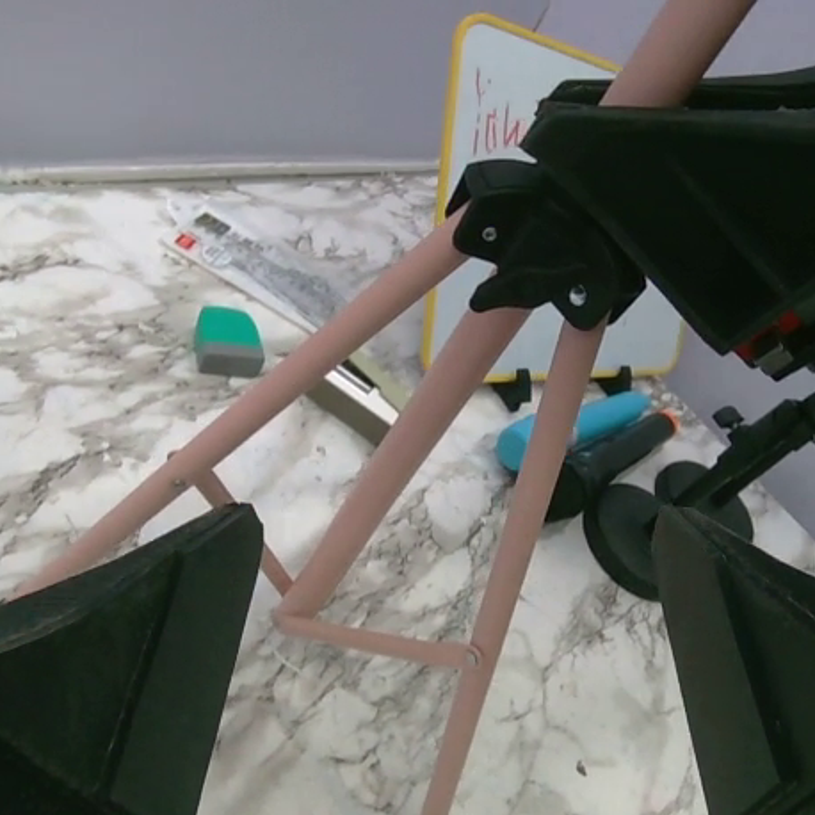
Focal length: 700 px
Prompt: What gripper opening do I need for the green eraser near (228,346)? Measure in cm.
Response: 4.5 cm

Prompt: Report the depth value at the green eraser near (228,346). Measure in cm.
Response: 49.0 cm

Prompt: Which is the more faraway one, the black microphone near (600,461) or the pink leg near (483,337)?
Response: The black microphone

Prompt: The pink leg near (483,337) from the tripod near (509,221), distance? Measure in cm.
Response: 4.8 cm

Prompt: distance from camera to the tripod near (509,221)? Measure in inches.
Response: 7.7 in

